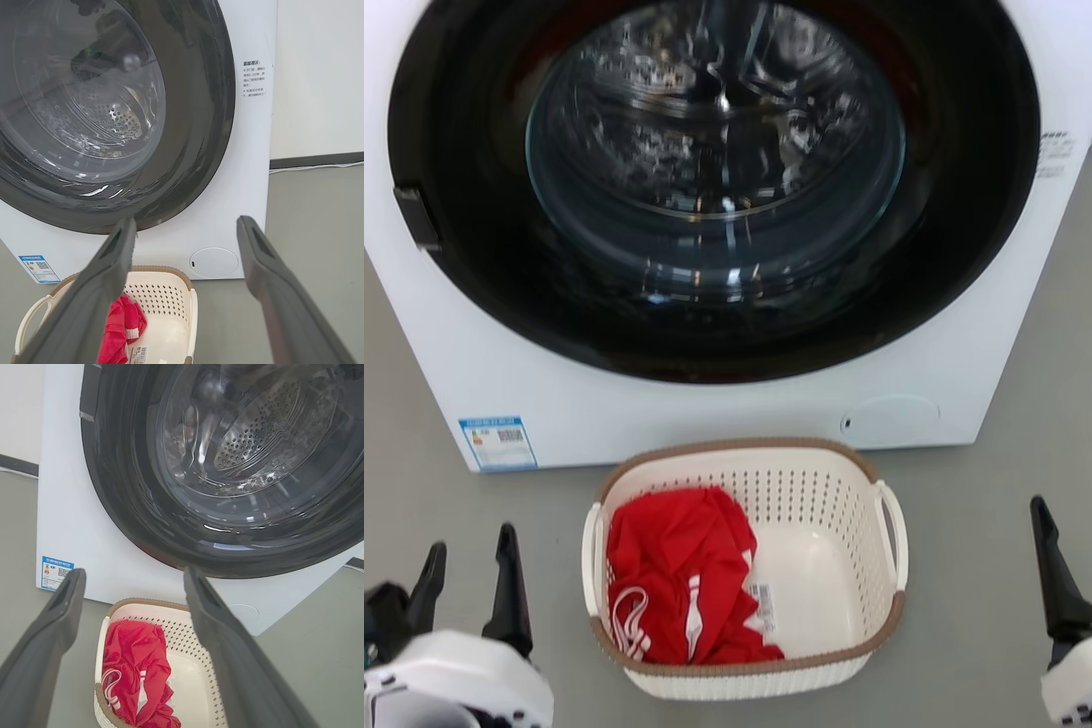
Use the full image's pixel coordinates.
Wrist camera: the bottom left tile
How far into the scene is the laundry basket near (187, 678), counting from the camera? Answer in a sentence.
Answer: The distance from the camera to the laundry basket near (187, 678) is 58.9cm.
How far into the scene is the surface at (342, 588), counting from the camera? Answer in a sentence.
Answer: The distance from the camera to the surface at (342, 588) is 130.8cm.
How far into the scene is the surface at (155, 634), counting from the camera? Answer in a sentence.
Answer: The distance from the camera to the surface at (155, 634) is 54.4cm.
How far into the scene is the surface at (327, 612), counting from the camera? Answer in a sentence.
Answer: The distance from the camera to the surface at (327, 612) is 110.4cm.
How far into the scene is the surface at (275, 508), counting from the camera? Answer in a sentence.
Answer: The distance from the camera to the surface at (275, 508) is 49.6cm.
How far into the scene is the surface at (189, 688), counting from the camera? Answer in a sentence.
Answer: The distance from the camera to the surface at (189, 688) is 57.2cm.
